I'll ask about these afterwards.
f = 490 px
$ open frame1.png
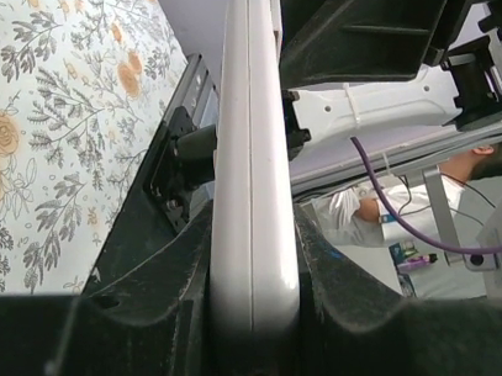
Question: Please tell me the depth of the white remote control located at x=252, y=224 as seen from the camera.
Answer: 0.095 meters.

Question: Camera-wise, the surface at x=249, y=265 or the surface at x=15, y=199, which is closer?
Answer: The surface at x=249, y=265.

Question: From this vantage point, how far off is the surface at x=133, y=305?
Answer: 0.076 meters.

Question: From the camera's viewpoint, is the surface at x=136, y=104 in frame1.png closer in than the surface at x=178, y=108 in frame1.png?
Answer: Yes.

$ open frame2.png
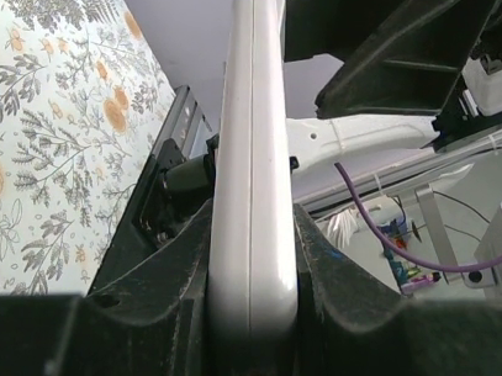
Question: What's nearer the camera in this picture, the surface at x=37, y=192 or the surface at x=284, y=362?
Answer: The surface at x=284, y=362.

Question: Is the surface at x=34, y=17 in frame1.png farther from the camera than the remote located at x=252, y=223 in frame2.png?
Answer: Yes.

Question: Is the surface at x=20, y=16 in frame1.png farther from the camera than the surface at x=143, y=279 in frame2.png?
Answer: Yes.

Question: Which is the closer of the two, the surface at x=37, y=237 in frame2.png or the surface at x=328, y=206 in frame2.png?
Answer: The surface at x=37, y=237 in frame2.png.

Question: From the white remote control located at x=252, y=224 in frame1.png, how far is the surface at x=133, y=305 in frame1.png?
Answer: 0.028 meters.

